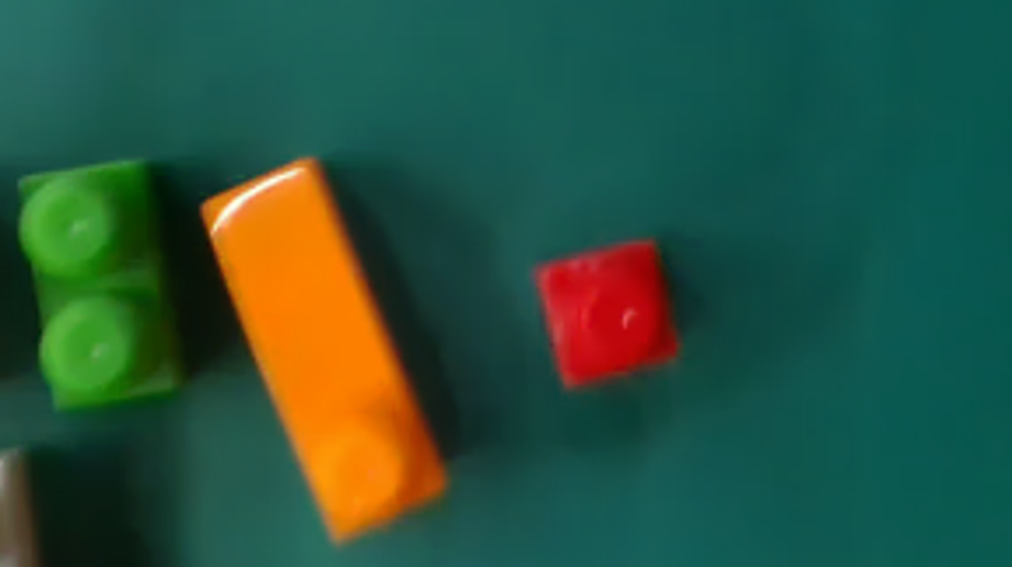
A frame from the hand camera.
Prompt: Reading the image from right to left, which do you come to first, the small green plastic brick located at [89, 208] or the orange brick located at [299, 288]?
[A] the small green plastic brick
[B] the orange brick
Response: [B] the orange brick

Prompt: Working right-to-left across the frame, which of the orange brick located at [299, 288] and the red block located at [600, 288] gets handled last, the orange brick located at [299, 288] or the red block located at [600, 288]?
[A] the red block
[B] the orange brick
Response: [B] the orange brick

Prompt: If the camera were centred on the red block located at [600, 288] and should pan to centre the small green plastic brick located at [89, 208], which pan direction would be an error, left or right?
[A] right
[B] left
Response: [A] right

